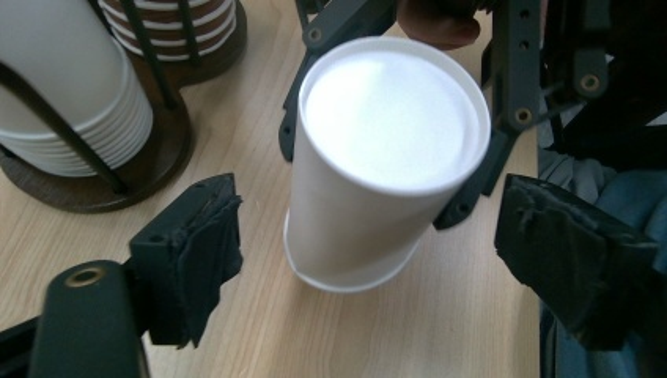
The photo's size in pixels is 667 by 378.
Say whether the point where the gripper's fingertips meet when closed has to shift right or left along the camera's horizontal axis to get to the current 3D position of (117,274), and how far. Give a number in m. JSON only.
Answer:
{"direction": "left", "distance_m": 0.050}

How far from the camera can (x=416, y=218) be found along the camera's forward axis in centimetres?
10.1

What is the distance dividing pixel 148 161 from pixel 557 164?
1.086ft

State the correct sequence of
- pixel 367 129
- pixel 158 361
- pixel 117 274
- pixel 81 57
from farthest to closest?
pixel 158 361, pixel 81 57, pixel 367 129, pixel 117 274

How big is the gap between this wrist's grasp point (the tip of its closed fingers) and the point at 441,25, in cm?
9.6

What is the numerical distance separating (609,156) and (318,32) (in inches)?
12.99

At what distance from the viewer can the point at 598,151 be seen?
0.324 m

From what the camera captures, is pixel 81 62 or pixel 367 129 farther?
pixel 81 62

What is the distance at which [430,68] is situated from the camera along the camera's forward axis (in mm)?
104

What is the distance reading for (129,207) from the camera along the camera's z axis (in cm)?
20.9

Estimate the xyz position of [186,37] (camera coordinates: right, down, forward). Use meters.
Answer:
(-0.093, -0.097, 0.217)

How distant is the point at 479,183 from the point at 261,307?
0.475 ft

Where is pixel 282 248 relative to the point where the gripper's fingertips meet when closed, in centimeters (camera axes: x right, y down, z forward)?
(-4.2, 3.1, 10.5)

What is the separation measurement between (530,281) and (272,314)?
15.6 cm

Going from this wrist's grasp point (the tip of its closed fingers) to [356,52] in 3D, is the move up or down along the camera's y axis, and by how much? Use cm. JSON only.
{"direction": "up", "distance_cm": 4.8}

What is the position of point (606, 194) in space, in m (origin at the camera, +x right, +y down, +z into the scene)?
(0.214, 0.005, 0.263)

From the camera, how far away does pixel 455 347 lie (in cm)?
21.4

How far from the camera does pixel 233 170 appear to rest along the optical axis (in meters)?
0.231

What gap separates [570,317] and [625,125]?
347 mm

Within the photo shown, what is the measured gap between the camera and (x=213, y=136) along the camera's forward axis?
0.237 m

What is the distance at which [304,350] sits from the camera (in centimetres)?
19.7

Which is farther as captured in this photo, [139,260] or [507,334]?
[507,334]

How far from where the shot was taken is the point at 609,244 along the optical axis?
6.2cm

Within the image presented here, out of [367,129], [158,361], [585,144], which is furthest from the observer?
[585,144]

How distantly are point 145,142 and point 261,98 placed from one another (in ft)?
0.284

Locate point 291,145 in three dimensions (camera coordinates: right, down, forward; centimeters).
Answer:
(-1.5, -1.6, 12.9)

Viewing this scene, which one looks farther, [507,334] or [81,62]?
[507,334]
